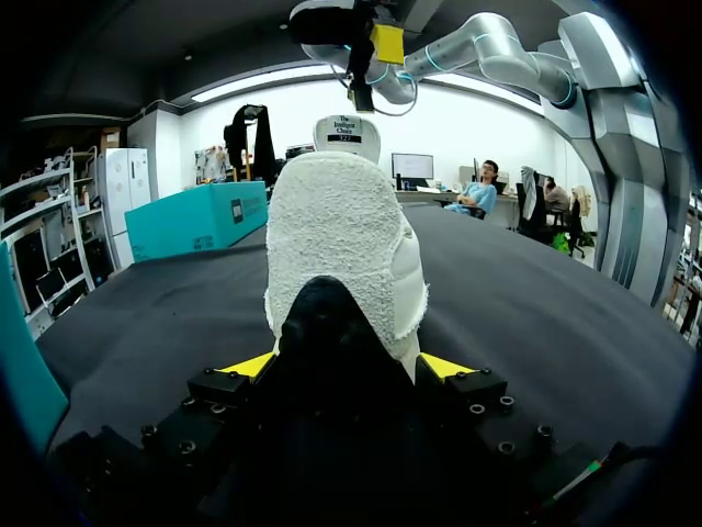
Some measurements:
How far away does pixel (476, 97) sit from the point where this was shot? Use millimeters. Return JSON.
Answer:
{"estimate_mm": 2548}
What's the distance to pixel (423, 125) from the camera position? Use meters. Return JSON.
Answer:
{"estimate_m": 2.776}
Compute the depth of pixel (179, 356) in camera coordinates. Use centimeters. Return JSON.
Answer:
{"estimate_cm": 13.4}
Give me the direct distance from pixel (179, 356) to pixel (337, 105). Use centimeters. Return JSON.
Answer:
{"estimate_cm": 344.5}
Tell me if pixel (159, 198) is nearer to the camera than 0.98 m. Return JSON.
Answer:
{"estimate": false}
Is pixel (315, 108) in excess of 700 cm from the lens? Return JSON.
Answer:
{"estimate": false}
